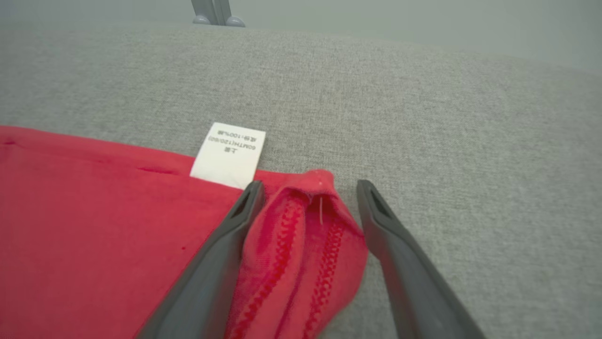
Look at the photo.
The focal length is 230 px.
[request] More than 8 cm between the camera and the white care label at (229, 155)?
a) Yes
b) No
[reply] a)
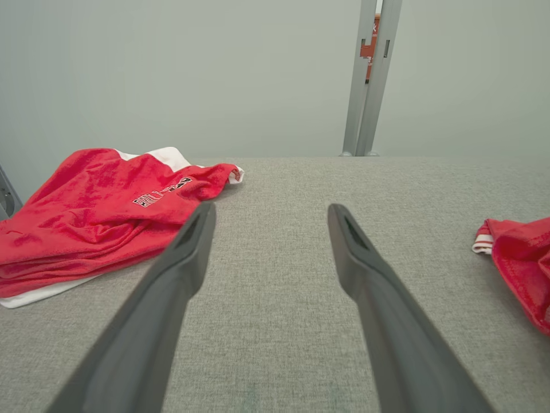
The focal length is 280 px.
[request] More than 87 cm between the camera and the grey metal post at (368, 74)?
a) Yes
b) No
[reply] b)
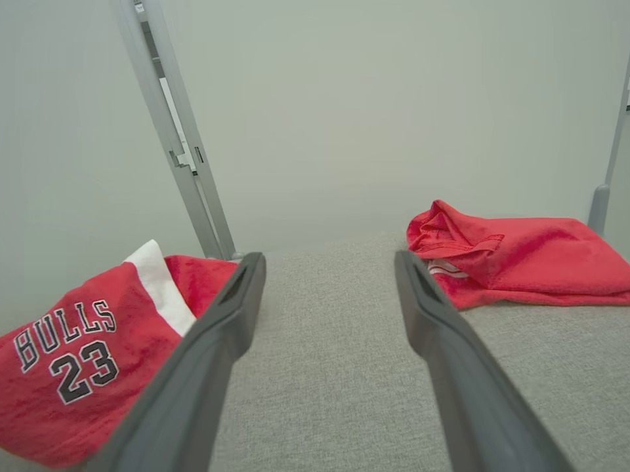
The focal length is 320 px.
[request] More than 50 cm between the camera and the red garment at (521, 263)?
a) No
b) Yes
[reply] a)
